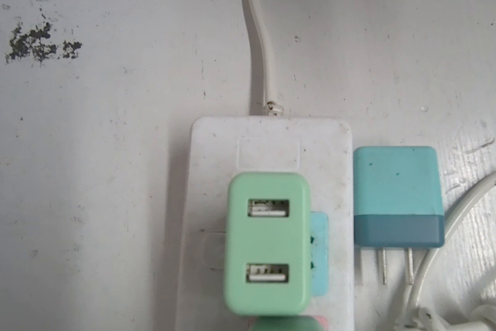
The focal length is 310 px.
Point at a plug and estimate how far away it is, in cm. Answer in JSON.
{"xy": [268, 266], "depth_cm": 9.1}
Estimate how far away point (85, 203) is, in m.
0.17
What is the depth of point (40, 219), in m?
0.17
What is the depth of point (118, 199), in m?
0.17
